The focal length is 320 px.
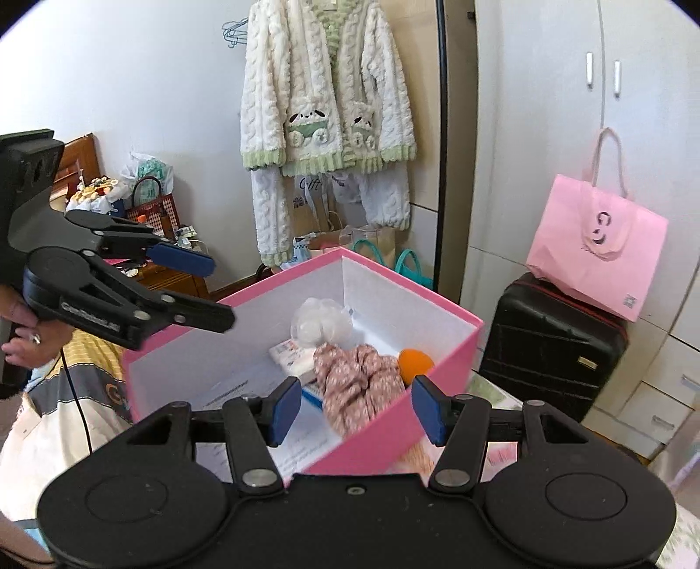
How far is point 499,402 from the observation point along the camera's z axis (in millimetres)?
335

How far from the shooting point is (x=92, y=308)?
0.12 meters

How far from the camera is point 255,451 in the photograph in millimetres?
66

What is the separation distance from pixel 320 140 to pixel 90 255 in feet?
2.72

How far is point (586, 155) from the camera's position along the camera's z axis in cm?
58.5

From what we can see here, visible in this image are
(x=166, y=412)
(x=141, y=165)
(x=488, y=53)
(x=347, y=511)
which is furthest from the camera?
(x=141, y=165)

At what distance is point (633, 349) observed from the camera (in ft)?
2.26

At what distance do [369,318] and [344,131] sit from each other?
71.3 centimetres

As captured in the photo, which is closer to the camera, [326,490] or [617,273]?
[326,490]

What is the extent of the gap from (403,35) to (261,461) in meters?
1.25

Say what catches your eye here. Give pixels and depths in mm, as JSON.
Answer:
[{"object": "cream knitted cardigan", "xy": [328, 96], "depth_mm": 784}]

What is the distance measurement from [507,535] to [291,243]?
1.08 m

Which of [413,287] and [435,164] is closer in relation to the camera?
[413,287]

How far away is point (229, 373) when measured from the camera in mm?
361

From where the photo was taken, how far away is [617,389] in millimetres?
768

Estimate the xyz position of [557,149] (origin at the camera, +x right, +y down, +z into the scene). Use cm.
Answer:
(51.0, -40.9, 63.6)

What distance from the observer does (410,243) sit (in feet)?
4.28

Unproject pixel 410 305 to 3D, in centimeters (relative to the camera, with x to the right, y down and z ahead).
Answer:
(5.9, -0.7, 34.8)
